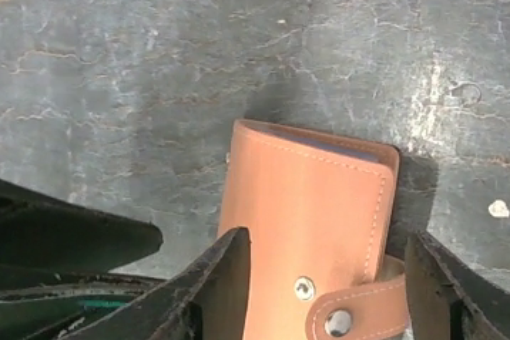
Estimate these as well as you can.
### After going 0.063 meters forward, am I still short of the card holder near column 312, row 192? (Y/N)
N

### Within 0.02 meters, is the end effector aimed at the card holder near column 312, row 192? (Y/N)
N

